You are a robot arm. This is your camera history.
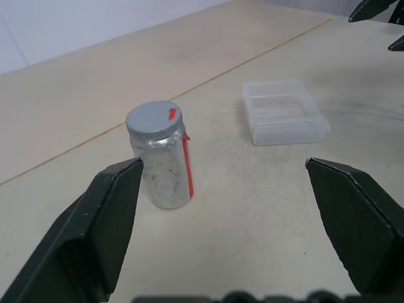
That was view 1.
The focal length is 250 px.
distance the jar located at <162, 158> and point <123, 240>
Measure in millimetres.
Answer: 143 mm.
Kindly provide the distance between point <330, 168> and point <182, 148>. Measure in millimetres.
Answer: 156 mm.
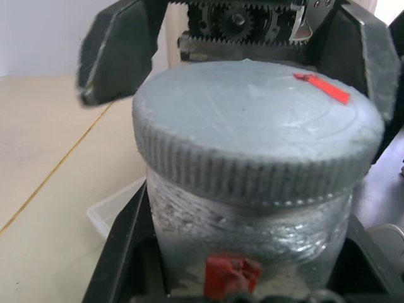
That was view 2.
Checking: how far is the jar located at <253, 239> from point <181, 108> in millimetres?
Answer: 35 mm.
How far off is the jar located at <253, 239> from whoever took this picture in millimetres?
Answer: 56 mm.
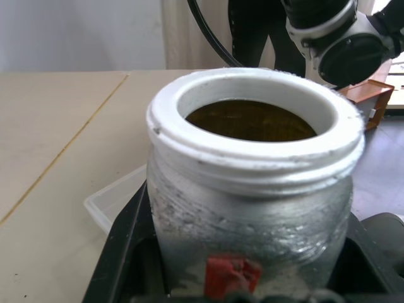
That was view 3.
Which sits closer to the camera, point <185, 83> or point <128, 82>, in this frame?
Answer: Point <185, 83>.
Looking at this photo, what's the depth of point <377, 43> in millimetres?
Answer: 236 mm.
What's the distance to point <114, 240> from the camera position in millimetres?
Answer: 60 mm.
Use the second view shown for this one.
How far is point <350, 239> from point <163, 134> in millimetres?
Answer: 53 mm.
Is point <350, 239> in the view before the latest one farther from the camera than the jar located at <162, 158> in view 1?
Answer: No.
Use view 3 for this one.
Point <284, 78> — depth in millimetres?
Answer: 62 mm.
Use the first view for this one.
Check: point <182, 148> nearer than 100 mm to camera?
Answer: No.
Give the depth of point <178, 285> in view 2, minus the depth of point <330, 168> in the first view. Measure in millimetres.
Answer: -25 mm.
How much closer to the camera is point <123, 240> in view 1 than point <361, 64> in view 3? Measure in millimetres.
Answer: 173 mm.
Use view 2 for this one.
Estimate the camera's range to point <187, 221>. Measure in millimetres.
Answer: 56 mm.
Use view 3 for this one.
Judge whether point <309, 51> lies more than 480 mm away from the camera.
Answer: No.
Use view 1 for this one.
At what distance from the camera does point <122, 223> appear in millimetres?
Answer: 76 mm.
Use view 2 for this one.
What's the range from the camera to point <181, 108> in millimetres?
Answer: 60 mm.
